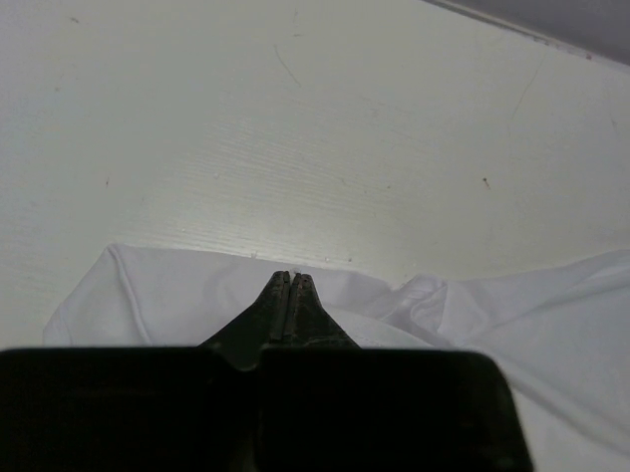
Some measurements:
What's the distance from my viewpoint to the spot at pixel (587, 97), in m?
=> About 0.383 m
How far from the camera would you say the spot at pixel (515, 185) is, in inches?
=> About 13.1 in
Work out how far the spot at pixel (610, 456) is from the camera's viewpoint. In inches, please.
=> About 11.3 in
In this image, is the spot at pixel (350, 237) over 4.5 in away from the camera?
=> Yes
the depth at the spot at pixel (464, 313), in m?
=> About 0.288 m
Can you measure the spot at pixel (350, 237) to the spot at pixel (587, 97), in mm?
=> About 294 mm
